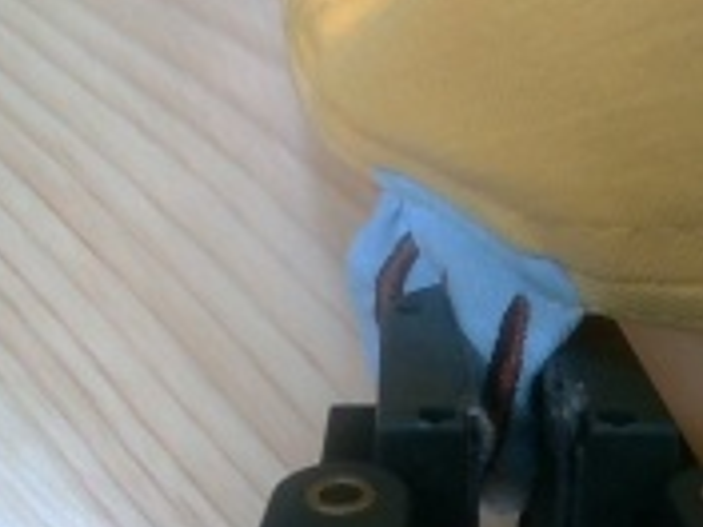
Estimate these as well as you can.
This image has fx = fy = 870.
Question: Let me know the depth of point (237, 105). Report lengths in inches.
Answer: Approx. 6.6 in.

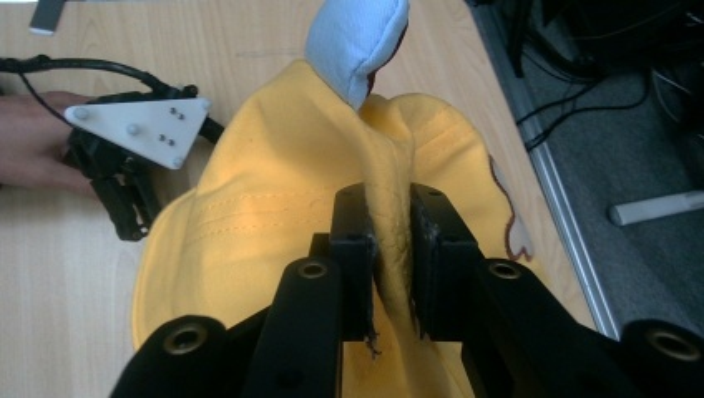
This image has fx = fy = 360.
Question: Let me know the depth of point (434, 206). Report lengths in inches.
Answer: Approx. 3.6 in.

